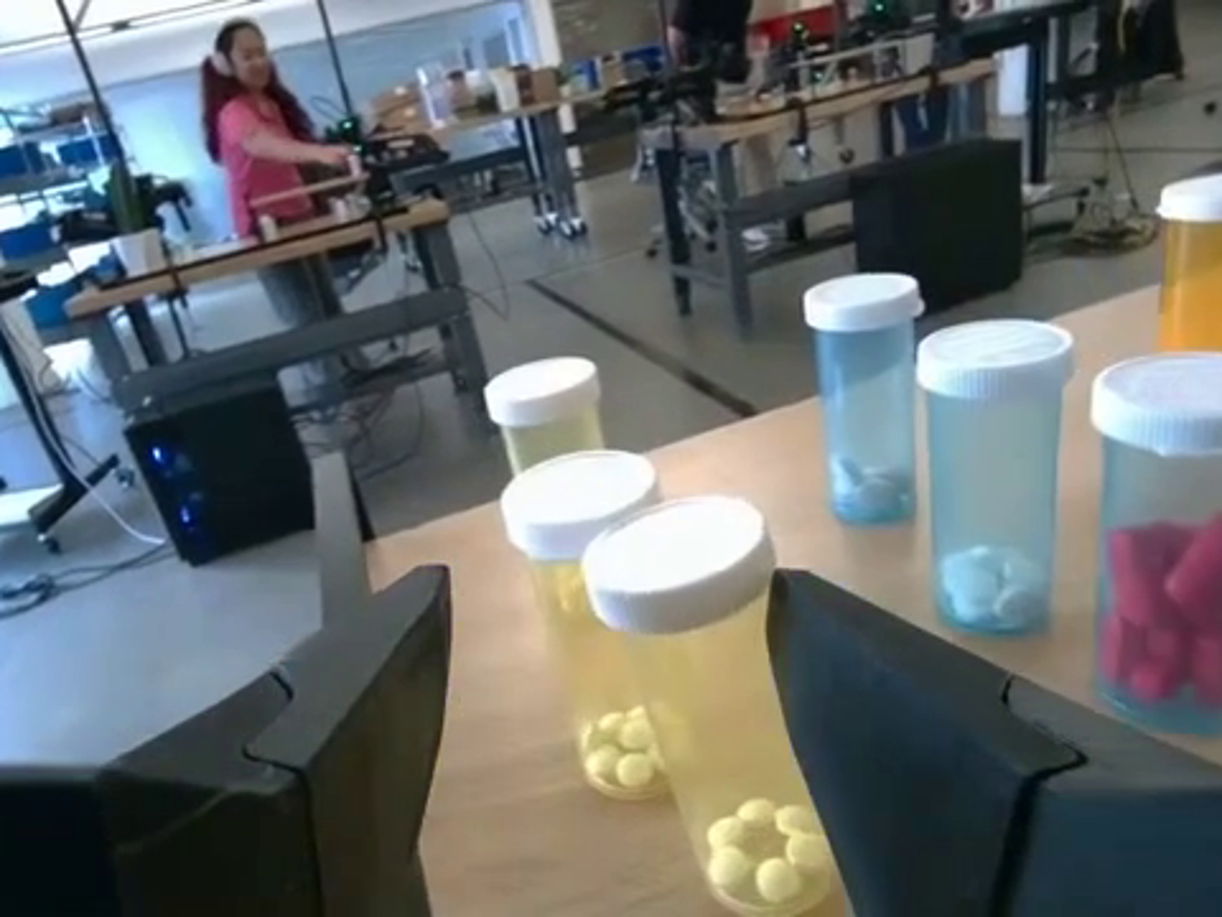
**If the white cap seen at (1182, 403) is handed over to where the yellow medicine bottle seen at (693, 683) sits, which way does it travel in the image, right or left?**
left

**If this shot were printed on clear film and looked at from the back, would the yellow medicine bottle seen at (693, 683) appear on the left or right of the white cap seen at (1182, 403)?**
right

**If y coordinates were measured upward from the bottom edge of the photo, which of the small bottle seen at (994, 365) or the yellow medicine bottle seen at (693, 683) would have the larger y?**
the small bottle

